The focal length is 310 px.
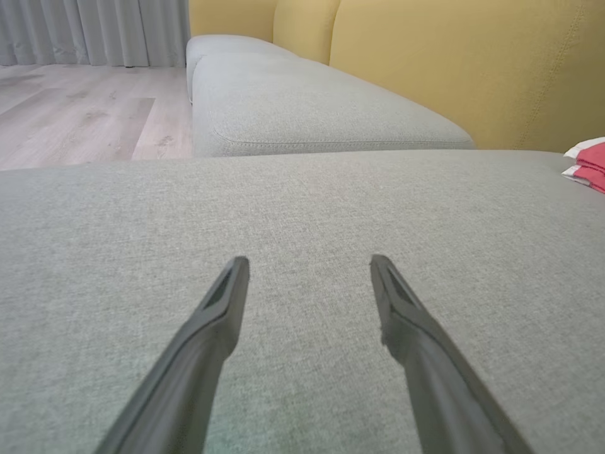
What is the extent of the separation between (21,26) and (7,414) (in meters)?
3.90

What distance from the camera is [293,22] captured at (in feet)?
6.20

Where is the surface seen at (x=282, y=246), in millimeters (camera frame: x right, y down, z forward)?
(-12, 12, 181)

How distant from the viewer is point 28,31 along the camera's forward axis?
8.759 feet

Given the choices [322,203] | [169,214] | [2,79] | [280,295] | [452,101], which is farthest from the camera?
[2,79]

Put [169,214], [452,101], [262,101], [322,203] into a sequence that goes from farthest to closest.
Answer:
[452,101], [262,101], [322,203], [169,214]

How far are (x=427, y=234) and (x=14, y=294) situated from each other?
228 mm

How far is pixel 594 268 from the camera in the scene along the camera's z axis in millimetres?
191

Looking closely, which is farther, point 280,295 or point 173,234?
point 173,234

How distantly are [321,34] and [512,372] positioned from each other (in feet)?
5.56

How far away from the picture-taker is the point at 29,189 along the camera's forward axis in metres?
0.23

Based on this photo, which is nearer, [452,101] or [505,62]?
[505,62]

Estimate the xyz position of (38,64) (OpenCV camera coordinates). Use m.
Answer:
(-2.413, -1.489, 2.793)

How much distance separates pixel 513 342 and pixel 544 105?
0.64 metres

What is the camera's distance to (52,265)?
156 millimetres

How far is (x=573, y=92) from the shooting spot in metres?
0.56

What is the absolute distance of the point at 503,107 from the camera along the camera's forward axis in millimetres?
629

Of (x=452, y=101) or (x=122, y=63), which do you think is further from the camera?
(x=122, y=63)

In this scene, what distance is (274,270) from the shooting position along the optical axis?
16.4 cm

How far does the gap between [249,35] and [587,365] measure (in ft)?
9.07

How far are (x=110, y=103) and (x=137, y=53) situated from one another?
153.4cm

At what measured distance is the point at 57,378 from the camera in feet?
0.36

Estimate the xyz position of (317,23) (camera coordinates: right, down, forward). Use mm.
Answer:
(76, -991, 1519)
